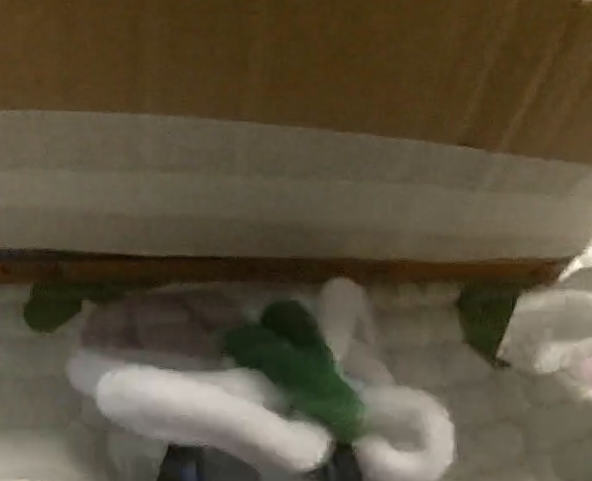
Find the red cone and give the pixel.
I don't see the red cone anywhere in the frame.
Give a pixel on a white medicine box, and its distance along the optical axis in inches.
I can't spot any white medicine box.
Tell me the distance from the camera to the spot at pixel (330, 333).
4.9 in
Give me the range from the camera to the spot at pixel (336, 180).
4.9 in
